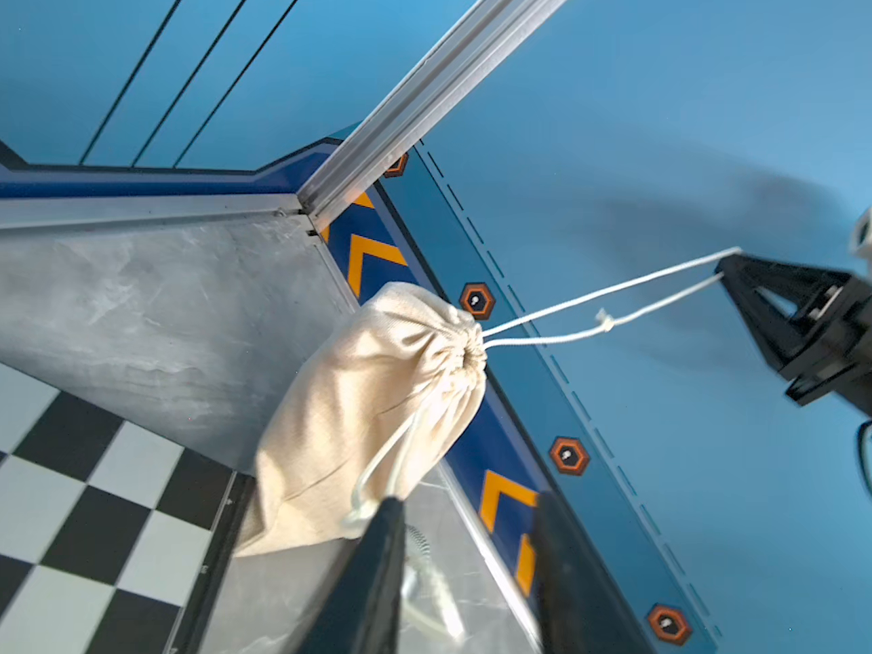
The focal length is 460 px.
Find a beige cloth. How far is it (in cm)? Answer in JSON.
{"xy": [401, 359], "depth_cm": 28.0}
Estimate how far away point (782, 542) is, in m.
0.450
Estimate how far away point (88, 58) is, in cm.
27.9
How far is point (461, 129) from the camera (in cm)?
53.0
